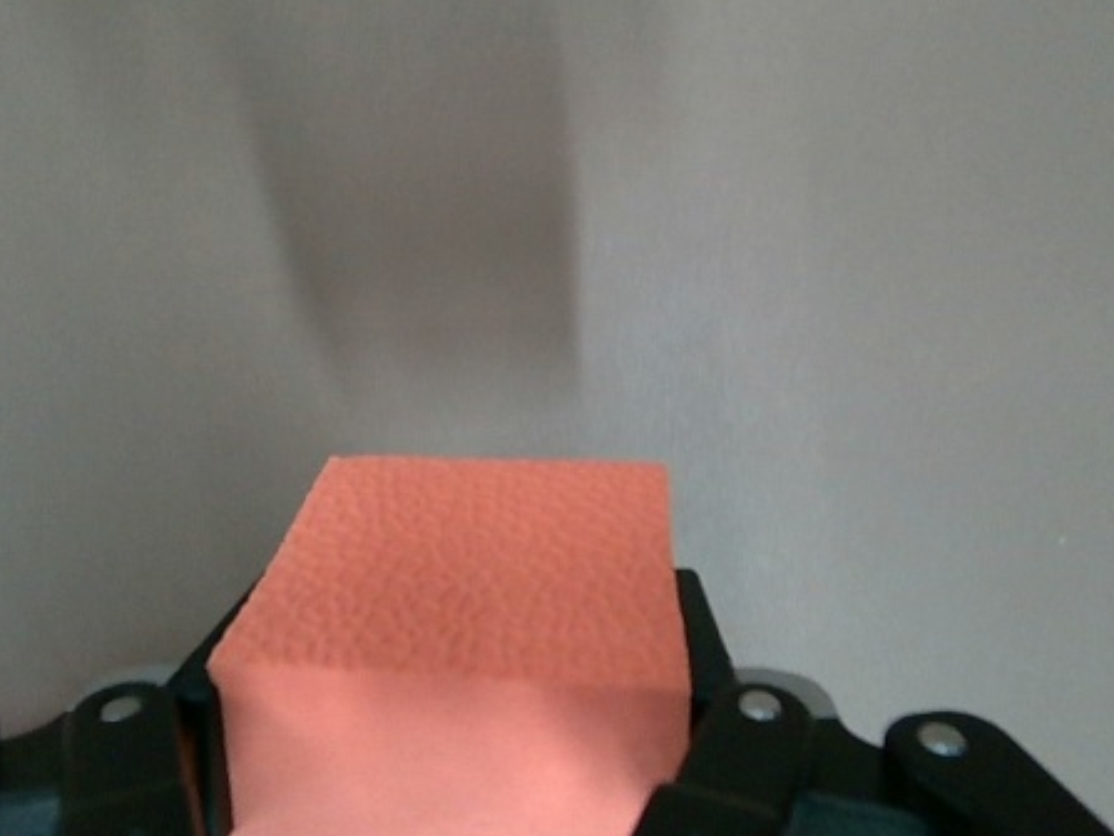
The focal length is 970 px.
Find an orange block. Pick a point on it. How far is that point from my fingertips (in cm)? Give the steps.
Where the fingertips would meet: at (477, 649), depth: about 16.4 cm
Orange block: at (448, 673), depth: about 11.6 cm
Forward = object depth - fingertip depth = 11.6 - 16.4 = -4.8 cm
Right of the fingertips: about 0.0 cm
Down from the fingertips: about -1.5 cm
Straight-line distance = sqrt(forward^2 + right^2 + down^2) = sqrt((-4.8)^2 + 0.0^2 + (-1.5)^2) = 5.0 cm
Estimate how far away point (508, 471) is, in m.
0.164
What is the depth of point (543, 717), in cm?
11.6
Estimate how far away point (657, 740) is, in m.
0.116
